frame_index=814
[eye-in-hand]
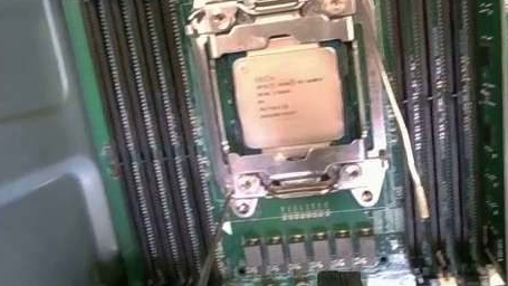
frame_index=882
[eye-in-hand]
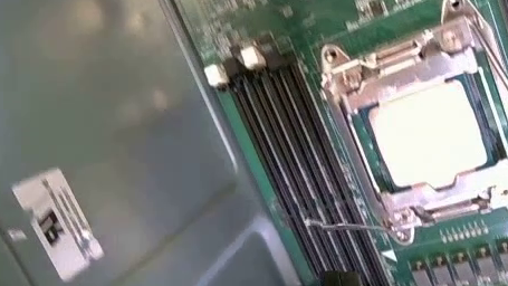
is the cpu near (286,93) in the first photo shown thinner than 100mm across yes
